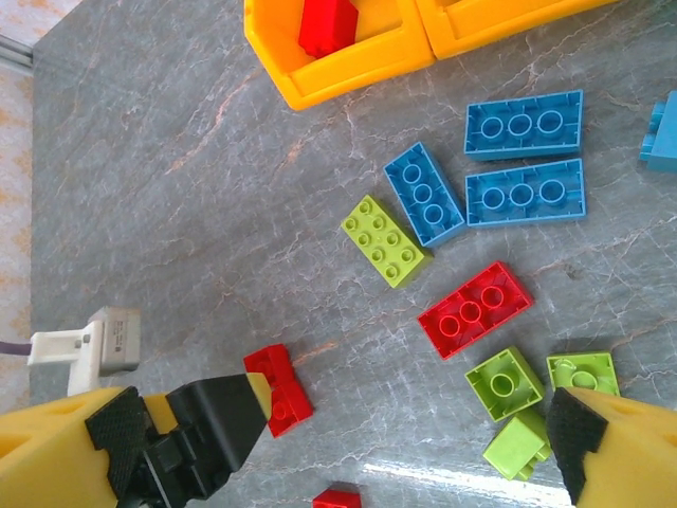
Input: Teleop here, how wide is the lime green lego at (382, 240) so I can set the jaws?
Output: 0.03 metres
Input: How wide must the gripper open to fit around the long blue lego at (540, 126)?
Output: 0.03 metres
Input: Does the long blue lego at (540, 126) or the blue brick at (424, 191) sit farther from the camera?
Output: The blue brick
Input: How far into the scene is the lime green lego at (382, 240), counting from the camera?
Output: 0.29 metres
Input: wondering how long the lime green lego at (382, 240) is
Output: 0.07 metres
